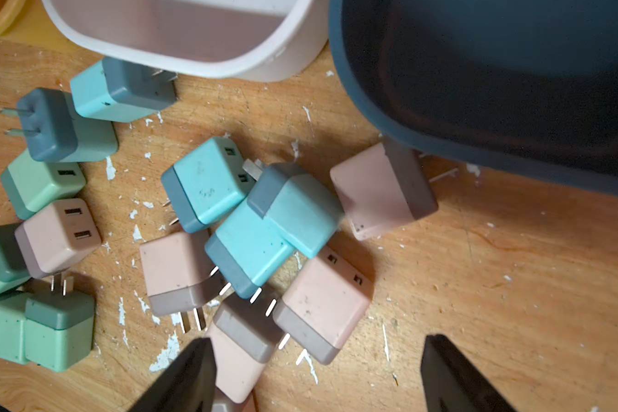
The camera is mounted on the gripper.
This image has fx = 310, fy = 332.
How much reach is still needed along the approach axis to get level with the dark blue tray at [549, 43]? 10.5 cm.
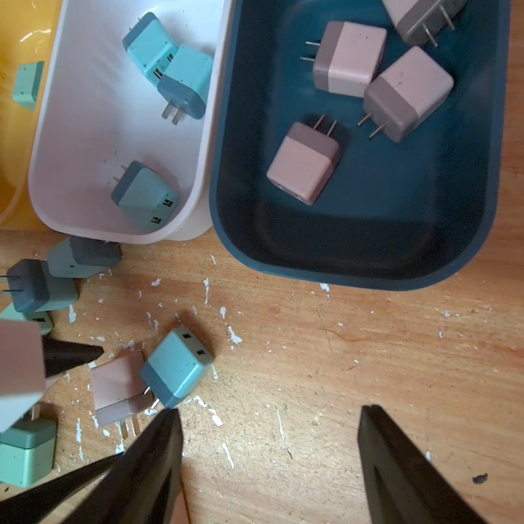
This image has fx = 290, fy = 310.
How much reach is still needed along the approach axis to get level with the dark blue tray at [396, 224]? 14.7 cm.
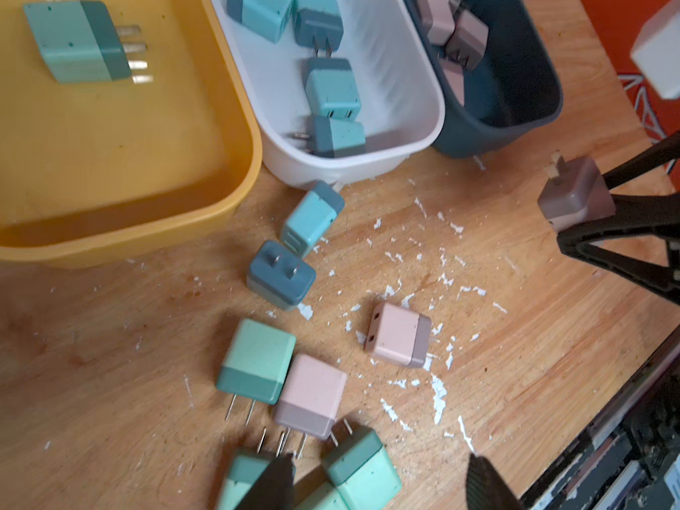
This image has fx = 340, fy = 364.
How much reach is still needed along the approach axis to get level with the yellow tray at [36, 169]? 16.4 cm.
